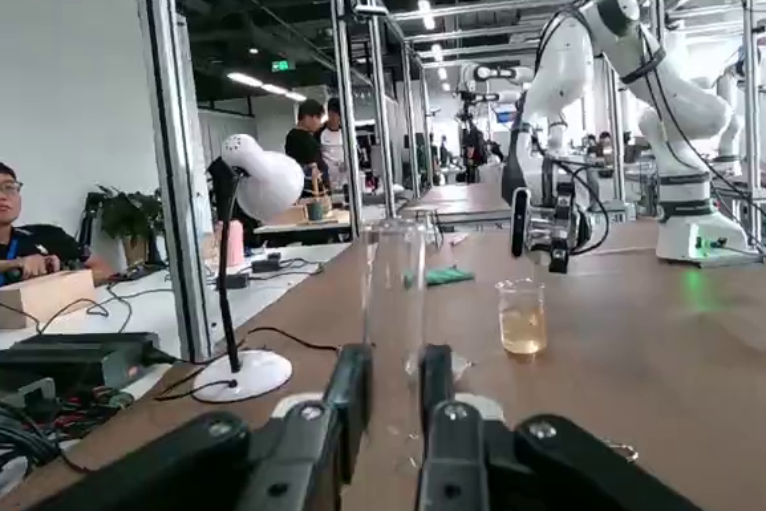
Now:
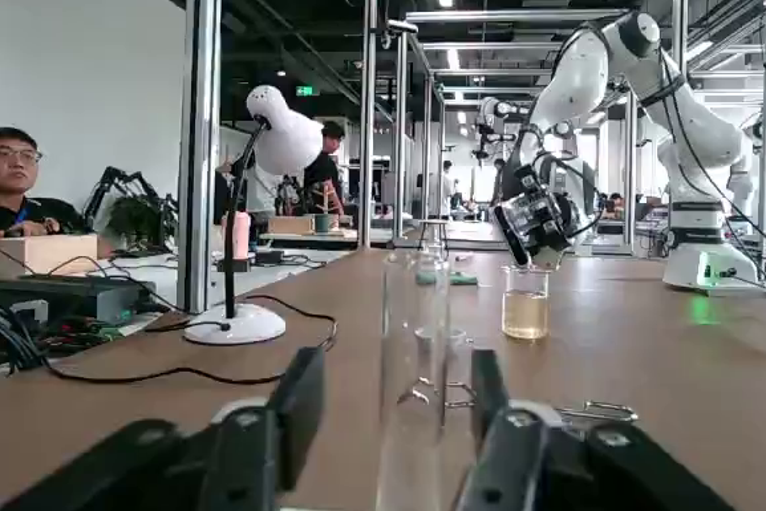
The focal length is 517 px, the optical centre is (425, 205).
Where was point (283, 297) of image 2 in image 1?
[285, 328]
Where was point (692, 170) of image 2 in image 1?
[678, 144]
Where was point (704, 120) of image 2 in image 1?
[687, 95]
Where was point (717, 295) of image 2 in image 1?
[709, 266]
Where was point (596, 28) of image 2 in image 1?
[575, 10]
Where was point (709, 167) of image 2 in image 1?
[694, 139]
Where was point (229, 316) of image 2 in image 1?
[234, 369]
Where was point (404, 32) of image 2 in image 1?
[374, 15]
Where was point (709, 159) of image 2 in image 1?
[694, 132]
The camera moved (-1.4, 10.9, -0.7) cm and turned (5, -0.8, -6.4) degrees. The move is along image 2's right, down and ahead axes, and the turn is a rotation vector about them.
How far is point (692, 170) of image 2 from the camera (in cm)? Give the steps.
Same point in image 1: (678, 144)
Lens distortion: small
Without the rotation = (678, 144) rotated by (-5, 0.8, 6.4) degrees = (689, 218)
Parallax in y = 218 - 170 = 48 px
Pixels from centre = 218 - 205 = 13 px
Depth = (focal length · move down - pixels from centre · move ahead) / parallax = (517 · 10.9 - 13 · (-0.7)) / 48 = (5635.3 - (-9.1)) / 48 = 5644.4 / 48 = 117.6 cm
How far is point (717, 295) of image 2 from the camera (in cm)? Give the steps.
Same point in image 1: (709, 266)
Lens distortion: small
Without the rotation = (709, 266) rotated by (-5, 0.8, 6.4) degrees = (712, 346)
Parallax in y = 346 - 295 = 51 px
Pixels from centre = 346 - 205 = 141 px
Depth = (focal length · move down - pixels from centre · move ahead) / parallax = (517 · 10.9 - 141 · (-0.7)) / 51 = (5635.3 - (-98.7)) / 51 = 5734 / 51 = 112.4 cm
